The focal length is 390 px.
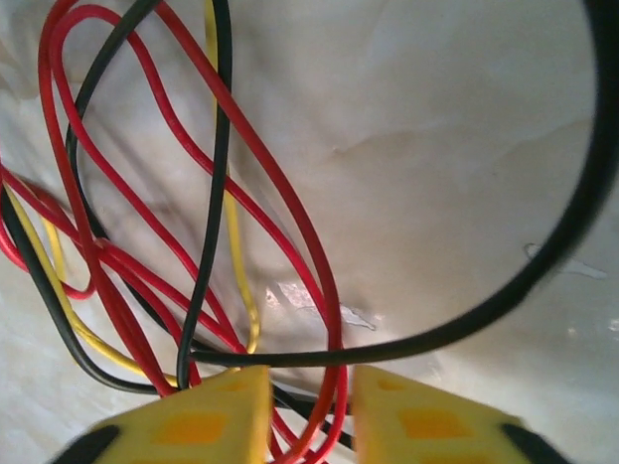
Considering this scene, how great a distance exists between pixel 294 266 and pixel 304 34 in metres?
0.059

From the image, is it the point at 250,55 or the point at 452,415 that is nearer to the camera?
the point at 452,415

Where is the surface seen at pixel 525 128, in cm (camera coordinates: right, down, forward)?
(4.5, -2.1, 8.1)

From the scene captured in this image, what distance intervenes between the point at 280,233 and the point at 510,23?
0.231 ft

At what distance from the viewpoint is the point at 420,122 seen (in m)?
0.088

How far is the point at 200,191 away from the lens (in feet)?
0.379

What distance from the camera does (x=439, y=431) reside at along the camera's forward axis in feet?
0.214

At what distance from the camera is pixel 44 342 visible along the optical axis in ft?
0.562

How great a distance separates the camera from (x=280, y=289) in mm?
115

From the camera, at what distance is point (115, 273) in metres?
0.138

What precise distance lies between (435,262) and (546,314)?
1.08 inches

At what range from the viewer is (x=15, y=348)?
0.597ft

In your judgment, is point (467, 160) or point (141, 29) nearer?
point (467, 160)

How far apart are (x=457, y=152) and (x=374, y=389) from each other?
0.176 ft

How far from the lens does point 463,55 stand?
8.1cm

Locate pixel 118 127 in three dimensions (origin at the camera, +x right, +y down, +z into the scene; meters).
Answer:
(-0.059, -0.032, 0.120)

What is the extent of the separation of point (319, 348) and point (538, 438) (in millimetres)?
66

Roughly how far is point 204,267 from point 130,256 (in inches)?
1.52

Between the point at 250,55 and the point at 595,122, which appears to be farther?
the point at 250,55

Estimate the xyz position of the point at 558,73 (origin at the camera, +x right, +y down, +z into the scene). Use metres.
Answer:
(0.049, -0.031, 0.076)

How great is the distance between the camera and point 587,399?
9.2 centimetres
